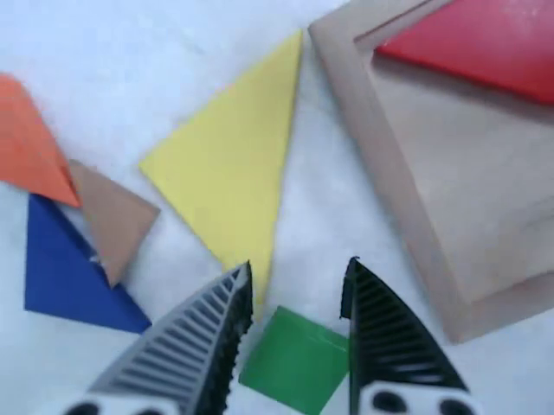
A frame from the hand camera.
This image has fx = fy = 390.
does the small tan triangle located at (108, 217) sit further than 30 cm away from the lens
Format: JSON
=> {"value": false}
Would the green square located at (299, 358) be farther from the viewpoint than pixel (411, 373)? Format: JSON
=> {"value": true}
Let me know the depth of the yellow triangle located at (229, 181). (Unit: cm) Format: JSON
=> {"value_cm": 13.7}
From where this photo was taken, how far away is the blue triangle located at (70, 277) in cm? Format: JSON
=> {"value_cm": 14.1}
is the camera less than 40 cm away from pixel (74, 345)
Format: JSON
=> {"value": true}
